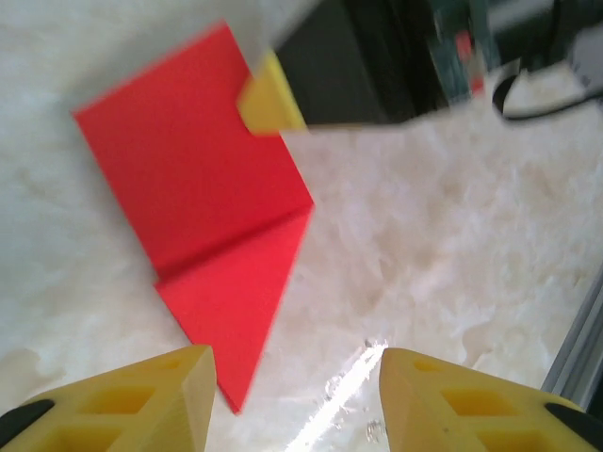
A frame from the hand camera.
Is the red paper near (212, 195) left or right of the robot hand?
left
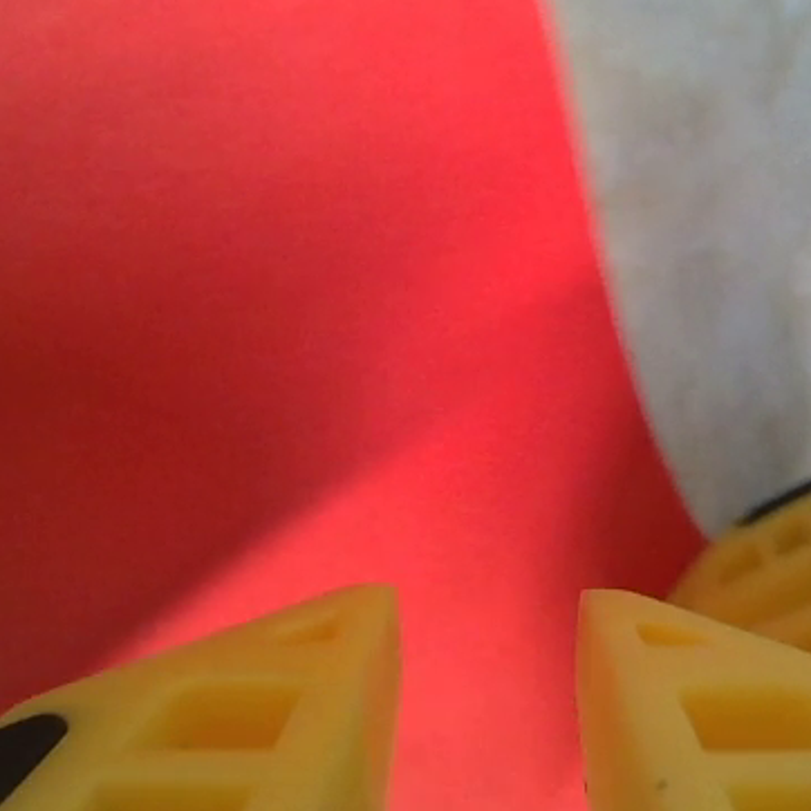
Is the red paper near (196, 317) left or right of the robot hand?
left
